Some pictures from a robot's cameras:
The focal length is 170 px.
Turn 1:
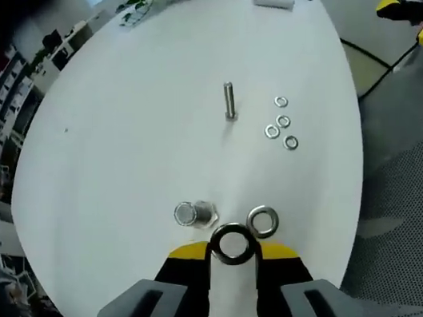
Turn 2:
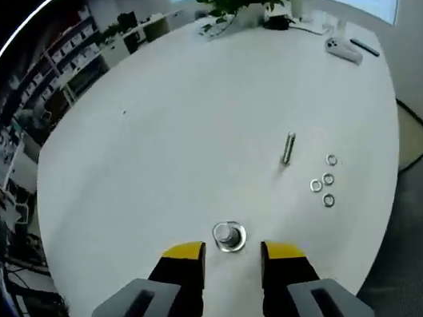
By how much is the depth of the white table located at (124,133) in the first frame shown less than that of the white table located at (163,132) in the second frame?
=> 2.8 inches
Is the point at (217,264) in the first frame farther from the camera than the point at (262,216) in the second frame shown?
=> No
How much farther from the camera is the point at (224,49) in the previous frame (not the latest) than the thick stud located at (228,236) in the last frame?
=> 5.7 inches
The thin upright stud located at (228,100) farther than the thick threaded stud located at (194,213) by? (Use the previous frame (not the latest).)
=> 2.5 inches
